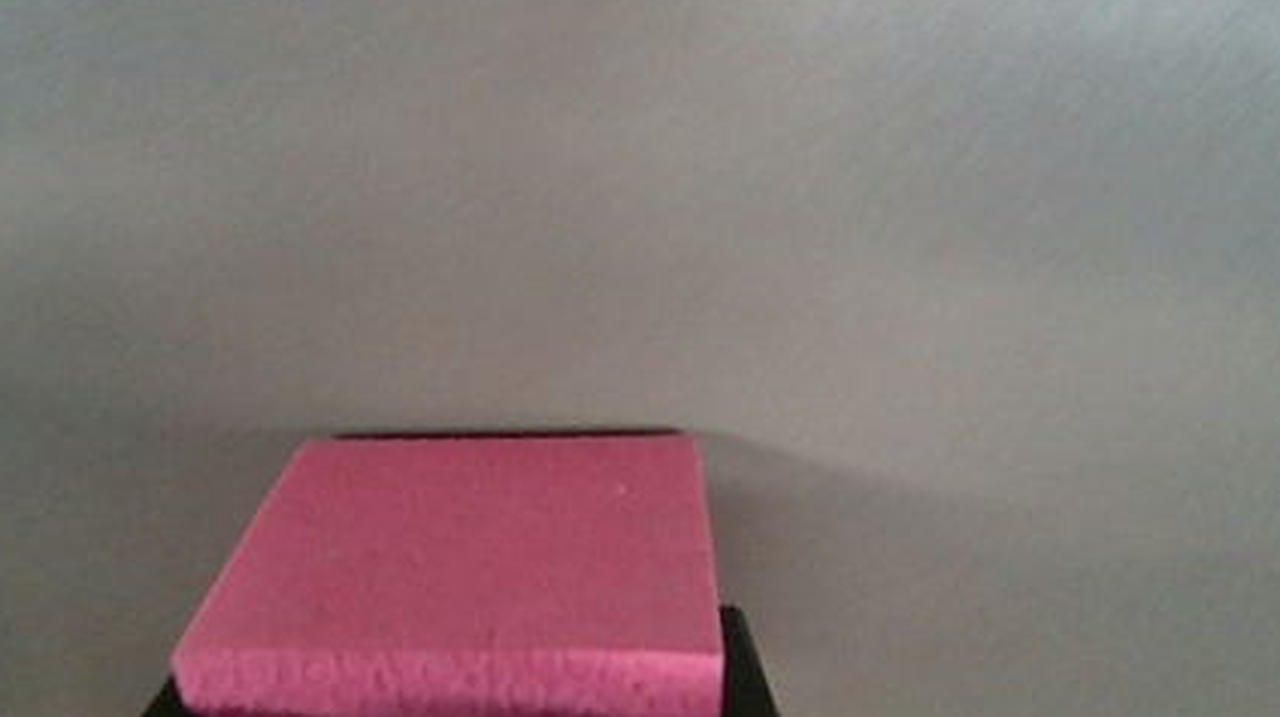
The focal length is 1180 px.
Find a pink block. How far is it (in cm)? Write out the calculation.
Location: (449, 661)
Edges: (183, 692), (718, 692)
Size in pixels = 718 - 183 = 535 px
Physical size ≈ 5.8 cm
Distance = focal length · physical size / size in pixels = 1180 · 5.8 / 535 = 12.8 cm
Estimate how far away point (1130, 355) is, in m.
0.171
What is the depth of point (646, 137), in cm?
16.9
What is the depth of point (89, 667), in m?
0.195
